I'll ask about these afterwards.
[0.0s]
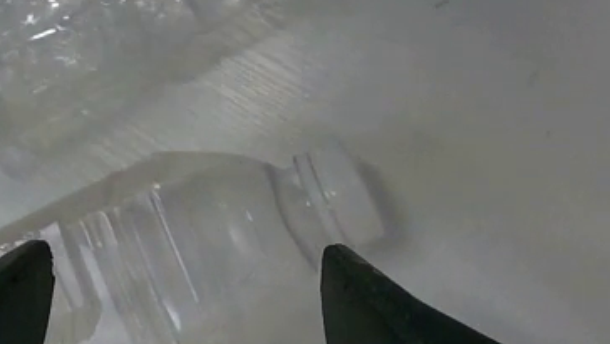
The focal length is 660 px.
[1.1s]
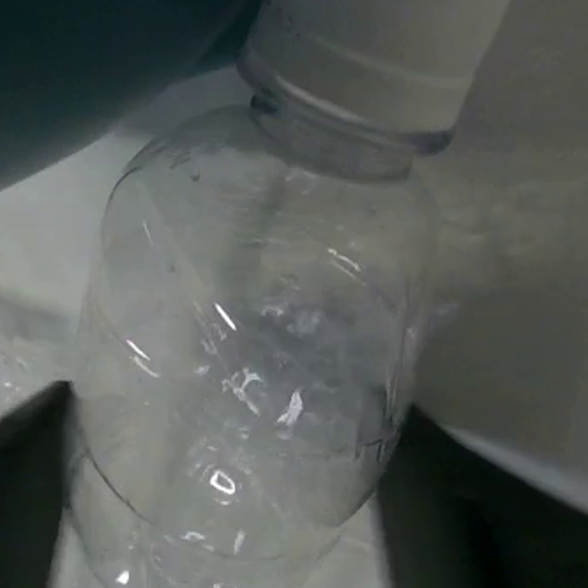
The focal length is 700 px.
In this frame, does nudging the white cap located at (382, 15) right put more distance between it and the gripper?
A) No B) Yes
B
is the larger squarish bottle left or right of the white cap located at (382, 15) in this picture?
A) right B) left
B
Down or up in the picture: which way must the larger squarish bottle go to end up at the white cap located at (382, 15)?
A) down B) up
B
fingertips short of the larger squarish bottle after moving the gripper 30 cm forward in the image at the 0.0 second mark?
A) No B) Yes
A
